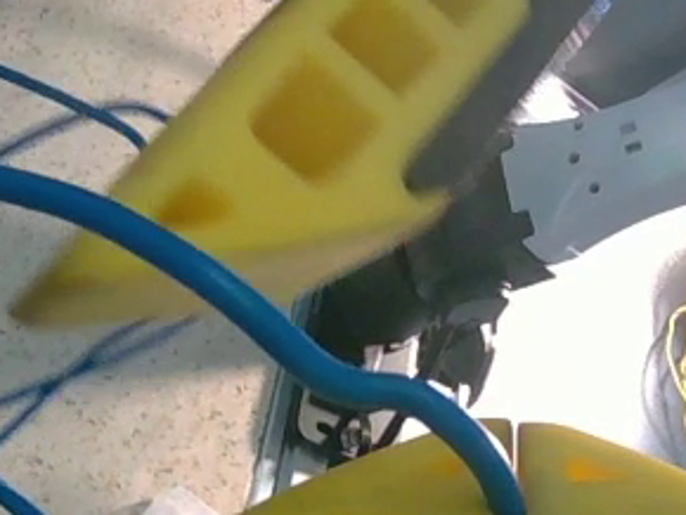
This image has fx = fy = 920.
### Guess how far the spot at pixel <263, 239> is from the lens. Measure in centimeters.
9 centimeters, roughly.

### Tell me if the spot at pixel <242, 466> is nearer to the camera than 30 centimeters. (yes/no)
No.

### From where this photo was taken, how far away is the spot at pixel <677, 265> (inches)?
The camera is 33 inches from the spot at pixel <677, 265>.

